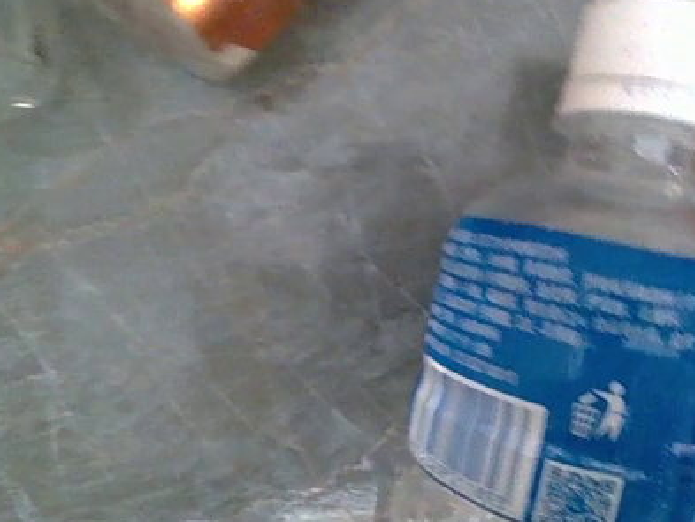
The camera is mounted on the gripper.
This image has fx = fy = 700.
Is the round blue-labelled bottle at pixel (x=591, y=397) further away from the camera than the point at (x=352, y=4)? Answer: No.
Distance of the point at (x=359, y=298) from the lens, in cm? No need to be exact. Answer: Around 16 centimetres.
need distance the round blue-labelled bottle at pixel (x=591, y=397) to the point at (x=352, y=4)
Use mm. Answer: I get 101 millimetres.
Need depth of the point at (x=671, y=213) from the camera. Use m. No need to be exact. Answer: 0.11 metres or so.
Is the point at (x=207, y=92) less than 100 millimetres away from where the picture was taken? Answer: No.
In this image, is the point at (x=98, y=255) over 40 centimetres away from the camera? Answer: No.
